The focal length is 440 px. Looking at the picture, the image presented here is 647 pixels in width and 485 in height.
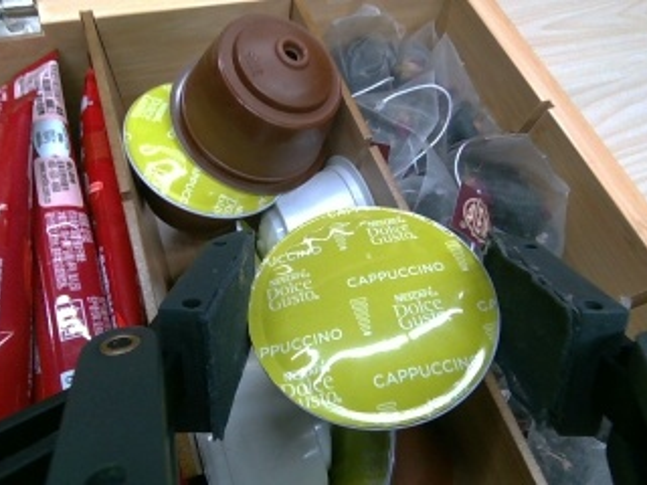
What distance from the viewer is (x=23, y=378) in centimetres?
9.3

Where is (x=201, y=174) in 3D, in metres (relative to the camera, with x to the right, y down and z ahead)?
(-0.037, -0.021, 0.134)

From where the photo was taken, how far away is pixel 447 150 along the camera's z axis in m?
0.159

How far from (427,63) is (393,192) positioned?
0.070 meters

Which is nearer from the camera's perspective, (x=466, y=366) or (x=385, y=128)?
(x=466, y=366)

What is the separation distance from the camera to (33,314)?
101 mm

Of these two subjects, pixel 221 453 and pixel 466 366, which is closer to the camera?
pixel 466 366

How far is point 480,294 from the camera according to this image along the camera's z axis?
8.6cm

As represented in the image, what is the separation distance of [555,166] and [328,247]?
4.11 inches

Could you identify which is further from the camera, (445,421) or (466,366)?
(445,421)

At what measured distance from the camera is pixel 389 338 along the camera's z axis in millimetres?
81

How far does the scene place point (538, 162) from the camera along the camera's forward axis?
0.142m

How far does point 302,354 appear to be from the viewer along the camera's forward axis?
0.081 metres

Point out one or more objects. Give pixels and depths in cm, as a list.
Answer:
- brown capsule [257,100]: 11.8 cm
- white capsule [324,190]: 14.3 cm

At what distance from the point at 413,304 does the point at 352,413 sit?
0.075 ft

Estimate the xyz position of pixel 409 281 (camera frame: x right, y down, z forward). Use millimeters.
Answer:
(17, 8, 86)

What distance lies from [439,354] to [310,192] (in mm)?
78

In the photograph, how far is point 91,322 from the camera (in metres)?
0.103
